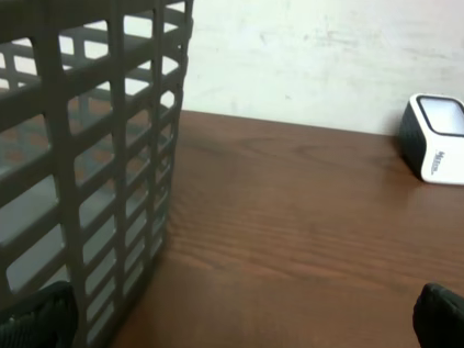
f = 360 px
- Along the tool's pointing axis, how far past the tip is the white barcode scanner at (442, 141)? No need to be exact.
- 36 centimeters
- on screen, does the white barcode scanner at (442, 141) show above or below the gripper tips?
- Above
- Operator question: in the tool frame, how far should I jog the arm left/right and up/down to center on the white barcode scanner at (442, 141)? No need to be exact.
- Right 26 centimeters / down 9 centimeters
